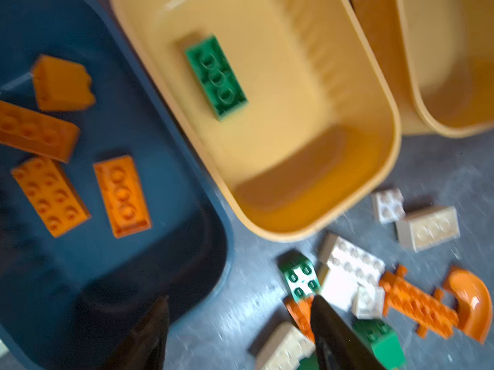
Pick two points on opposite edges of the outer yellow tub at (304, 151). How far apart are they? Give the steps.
Real size ≈ 16.2 cm
Edges: (182, 128), (358, 24)
Size in the image = sqrt((358 - 182)^2 + (128 - 24)^2) = 204 px
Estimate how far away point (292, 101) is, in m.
0.24
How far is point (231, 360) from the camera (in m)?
0.24
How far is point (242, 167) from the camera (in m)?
0.23
